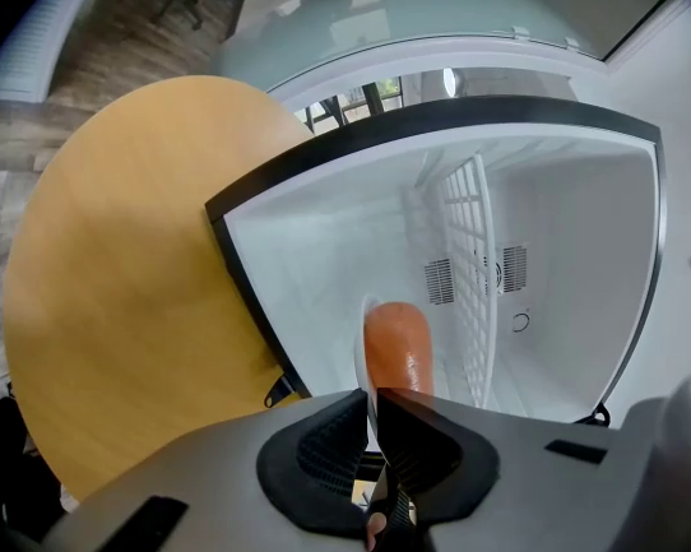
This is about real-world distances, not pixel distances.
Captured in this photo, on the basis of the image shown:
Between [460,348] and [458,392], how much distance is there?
0.347 feet

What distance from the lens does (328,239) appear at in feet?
1.081

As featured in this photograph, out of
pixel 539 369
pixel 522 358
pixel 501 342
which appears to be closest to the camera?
pixel 539 369

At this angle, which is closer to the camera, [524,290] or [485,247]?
[485,247]

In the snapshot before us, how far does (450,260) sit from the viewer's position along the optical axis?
314 millimetres

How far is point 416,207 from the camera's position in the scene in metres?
0.302

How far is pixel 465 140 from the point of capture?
96mm

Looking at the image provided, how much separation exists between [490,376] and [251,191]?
315 mm

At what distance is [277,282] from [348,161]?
0.135 m

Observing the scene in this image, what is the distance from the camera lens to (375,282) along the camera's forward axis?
1.189ft

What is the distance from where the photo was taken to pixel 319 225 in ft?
1.002

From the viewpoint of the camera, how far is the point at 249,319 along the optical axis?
21.1cm

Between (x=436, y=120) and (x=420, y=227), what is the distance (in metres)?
0.228

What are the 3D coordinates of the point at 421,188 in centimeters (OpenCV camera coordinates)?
(11.9, -14.6, 28.6)

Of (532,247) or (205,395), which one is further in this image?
(532,247)

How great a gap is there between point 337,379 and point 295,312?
0.404ft

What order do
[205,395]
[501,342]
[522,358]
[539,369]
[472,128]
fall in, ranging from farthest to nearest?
[501,342] → [522,358] → [539,369] → [205,395] → [472,128]

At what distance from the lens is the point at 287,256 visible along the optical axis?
22.0 centimetres

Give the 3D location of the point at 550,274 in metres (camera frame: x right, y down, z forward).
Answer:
(0.371, -0.012, 0.239)

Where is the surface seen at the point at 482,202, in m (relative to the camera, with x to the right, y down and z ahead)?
(0.113, -0.065, 0.134)

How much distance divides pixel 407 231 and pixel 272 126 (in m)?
0.325

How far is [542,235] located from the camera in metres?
0.239
